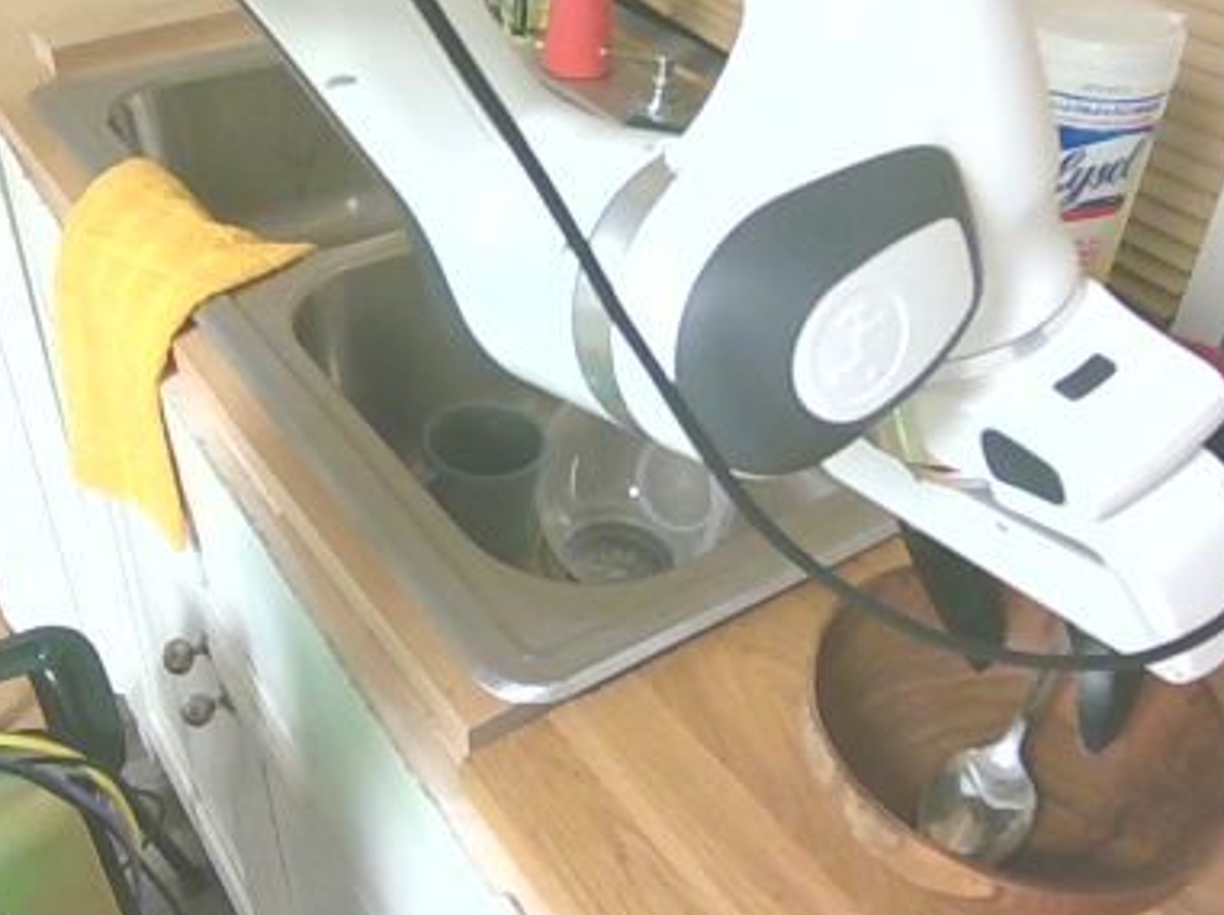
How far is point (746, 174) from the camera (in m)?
0.343
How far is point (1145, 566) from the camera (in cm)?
39.0
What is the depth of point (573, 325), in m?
0.378
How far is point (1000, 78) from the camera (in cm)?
36.5
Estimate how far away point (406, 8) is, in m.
0.375
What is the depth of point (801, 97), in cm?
34.9
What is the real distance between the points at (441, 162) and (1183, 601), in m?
0.273
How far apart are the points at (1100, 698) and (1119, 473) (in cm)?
14.4
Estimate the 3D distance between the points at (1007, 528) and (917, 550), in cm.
9.9
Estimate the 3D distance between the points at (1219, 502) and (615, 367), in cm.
19.9
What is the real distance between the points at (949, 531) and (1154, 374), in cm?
12.4
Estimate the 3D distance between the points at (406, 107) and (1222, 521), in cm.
28.7
